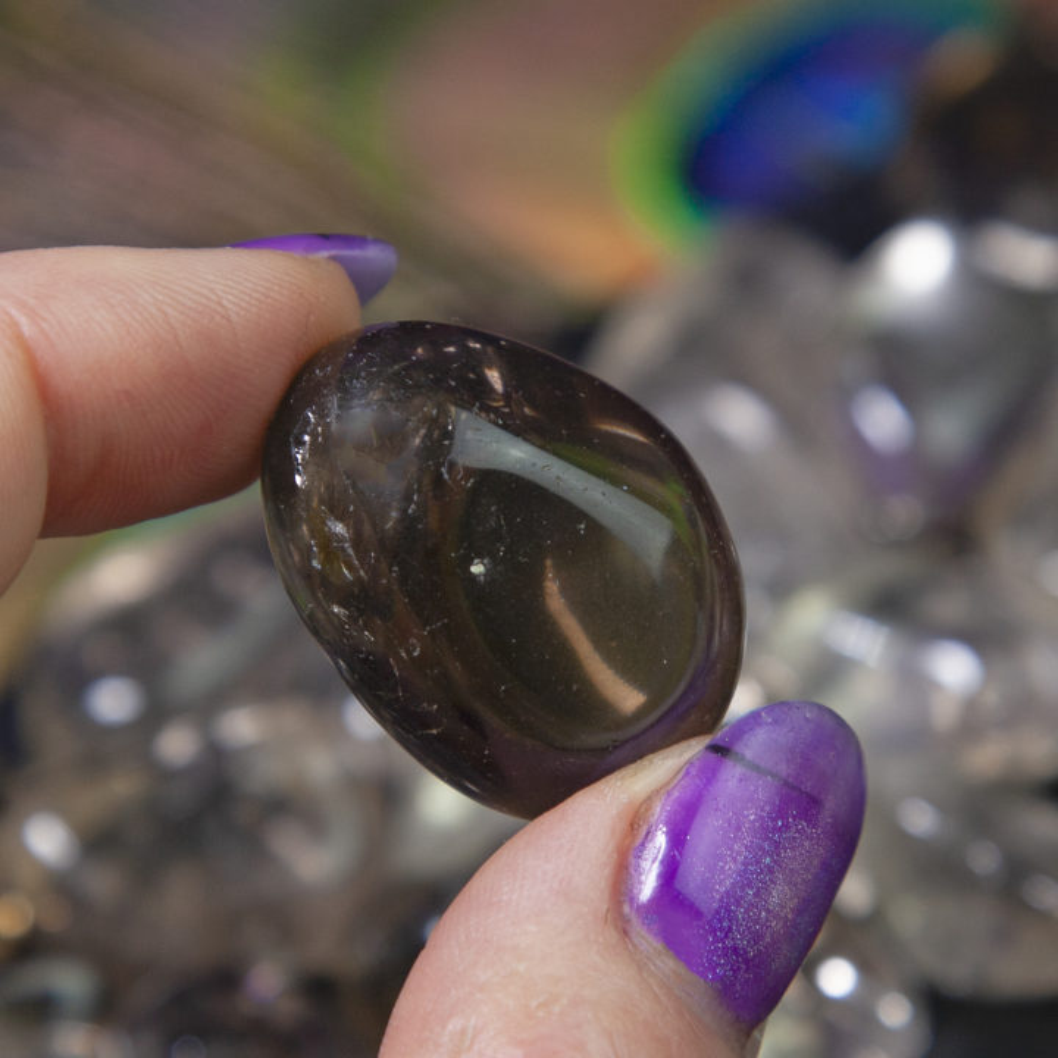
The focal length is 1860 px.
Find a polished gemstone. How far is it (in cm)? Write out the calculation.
Position in the image: (501, 560)
Edge pixels: (307, 366), (686, 736)
Size in pixels = √((686 − 307)² + (736 − 366)²) = 530 px
Real size ≈ 3.0 cm
Depth = focal length × real size / size in pixels = 1860 × 3.0 / 530 = 10.5 cm
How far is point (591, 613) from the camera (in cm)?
10.5
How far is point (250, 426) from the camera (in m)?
0.121
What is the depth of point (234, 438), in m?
0.121
